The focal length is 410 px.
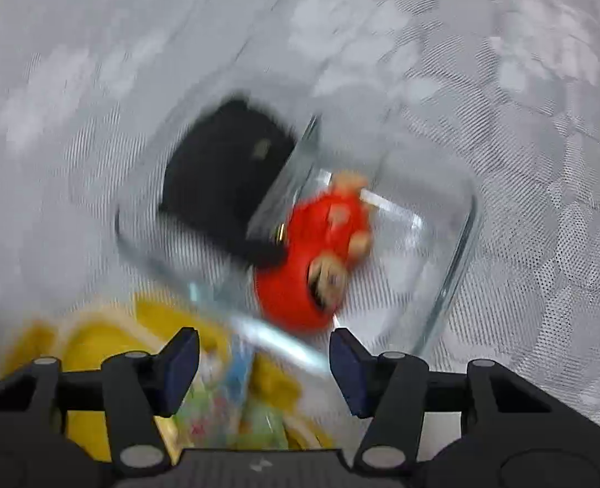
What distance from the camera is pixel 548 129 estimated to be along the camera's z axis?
29.5cm

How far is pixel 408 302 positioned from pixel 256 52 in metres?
0.24

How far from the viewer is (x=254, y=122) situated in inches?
8.90

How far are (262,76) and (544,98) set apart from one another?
9.87 inches

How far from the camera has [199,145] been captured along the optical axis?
22.9cm

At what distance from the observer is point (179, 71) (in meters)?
0.32

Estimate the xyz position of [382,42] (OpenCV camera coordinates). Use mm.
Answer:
(75, -176, 328)

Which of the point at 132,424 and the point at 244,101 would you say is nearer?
the point at 132,424

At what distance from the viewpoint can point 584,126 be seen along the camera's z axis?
0.30m

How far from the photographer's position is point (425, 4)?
1.144 ft

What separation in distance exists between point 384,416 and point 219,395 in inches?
5.58

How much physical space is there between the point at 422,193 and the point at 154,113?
213 mm

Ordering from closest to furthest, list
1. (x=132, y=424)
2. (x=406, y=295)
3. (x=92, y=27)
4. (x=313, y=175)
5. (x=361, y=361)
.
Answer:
(x=132, y=424) < (x=361, y=361) < (x=406, y=295) < (x=313, y=175) < (x=92, y=27)

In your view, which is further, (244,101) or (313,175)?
(313,175)

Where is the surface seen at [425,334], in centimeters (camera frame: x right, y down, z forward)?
(7.7, 5.5, 24.1)

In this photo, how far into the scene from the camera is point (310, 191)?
0.28 m

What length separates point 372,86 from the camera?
0.31m

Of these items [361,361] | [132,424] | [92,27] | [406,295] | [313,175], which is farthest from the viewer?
[92,27]

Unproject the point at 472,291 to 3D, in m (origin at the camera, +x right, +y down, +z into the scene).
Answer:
(0.112, 0.030, 0.250)

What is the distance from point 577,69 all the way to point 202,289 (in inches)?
16.08

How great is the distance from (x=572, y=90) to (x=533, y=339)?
24.4 cm

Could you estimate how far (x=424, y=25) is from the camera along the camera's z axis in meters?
0.34
